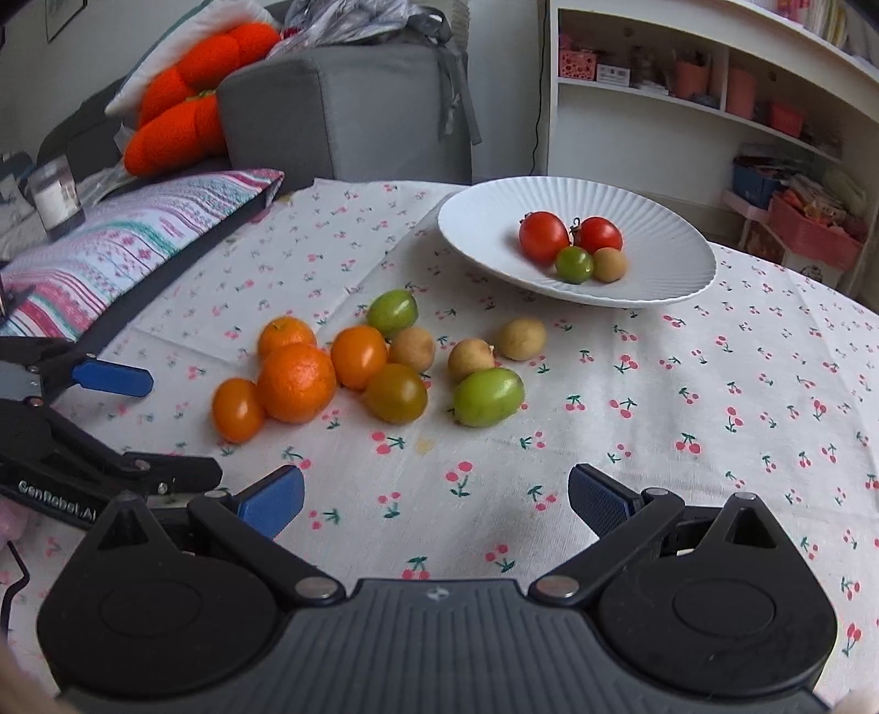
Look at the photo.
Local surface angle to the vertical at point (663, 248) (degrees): 65°
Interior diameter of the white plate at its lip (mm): 198 millimetres
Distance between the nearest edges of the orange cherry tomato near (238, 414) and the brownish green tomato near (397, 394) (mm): 53 millimetres
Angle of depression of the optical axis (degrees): 42°
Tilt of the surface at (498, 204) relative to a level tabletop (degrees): 31°
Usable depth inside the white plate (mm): 35 millimetres
